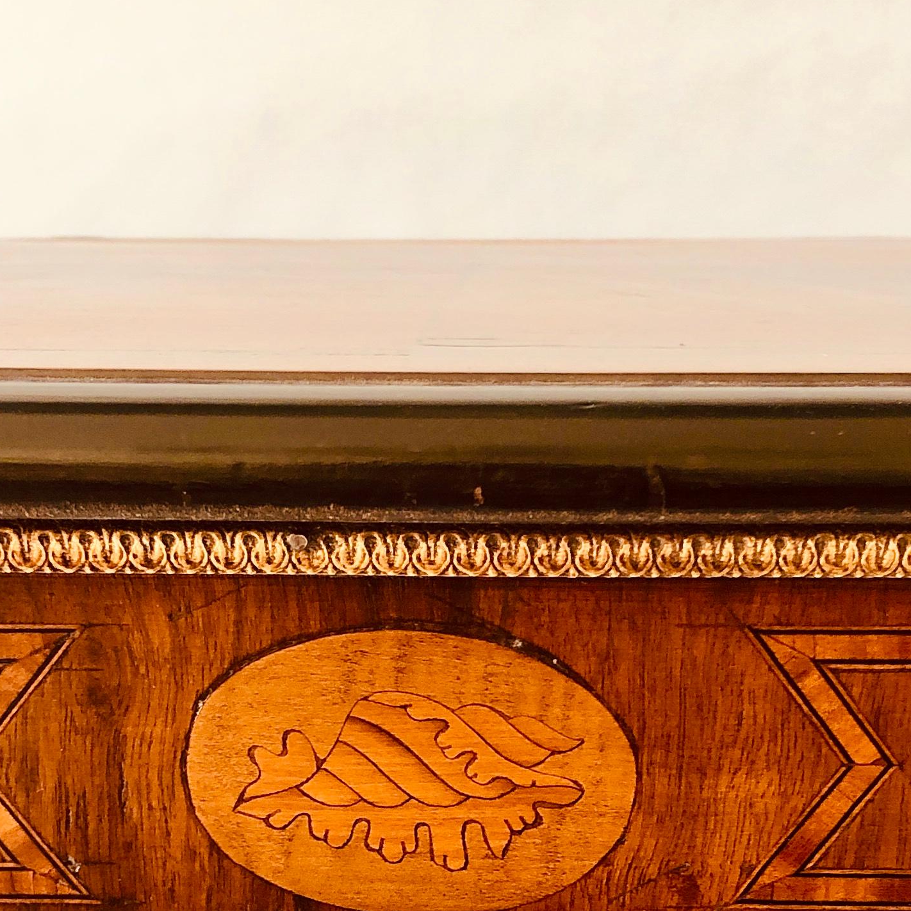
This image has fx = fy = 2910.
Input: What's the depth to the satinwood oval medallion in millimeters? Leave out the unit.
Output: 615
